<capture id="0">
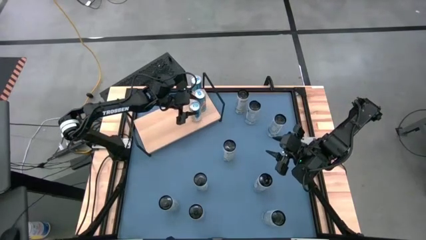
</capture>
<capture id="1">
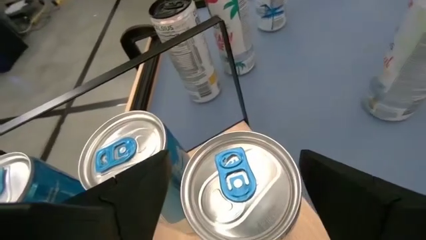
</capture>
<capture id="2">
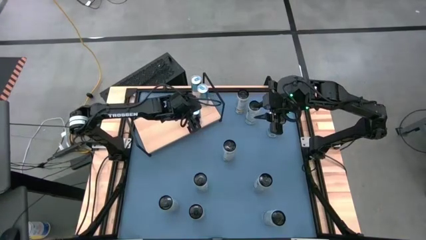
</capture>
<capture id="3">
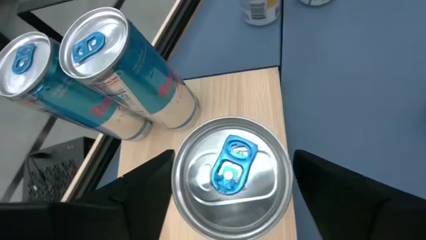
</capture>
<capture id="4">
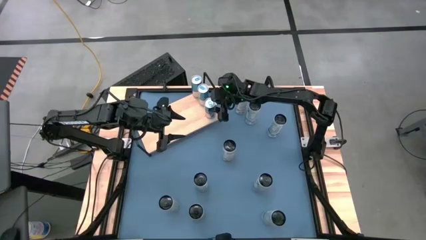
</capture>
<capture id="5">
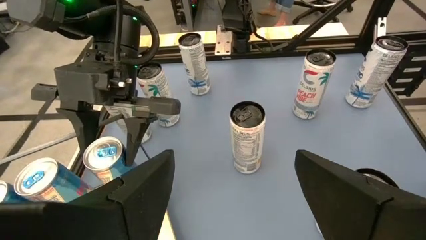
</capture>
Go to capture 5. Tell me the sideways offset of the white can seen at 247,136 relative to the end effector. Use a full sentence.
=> In the left-right direction, the white can seen at 247,136 is displaced from the claw by 1.5 inches right.
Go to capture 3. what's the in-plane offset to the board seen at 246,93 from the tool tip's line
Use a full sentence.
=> The in-plane displacement between the gripper axis and the board seen at 246,93 amounts to 1.0 inches right and 0.1 inches up.
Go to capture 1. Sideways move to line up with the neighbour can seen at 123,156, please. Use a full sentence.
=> The arm's lateral step to align the jaws with the neighbour can seen at 123,156 is 2.4 inches left.
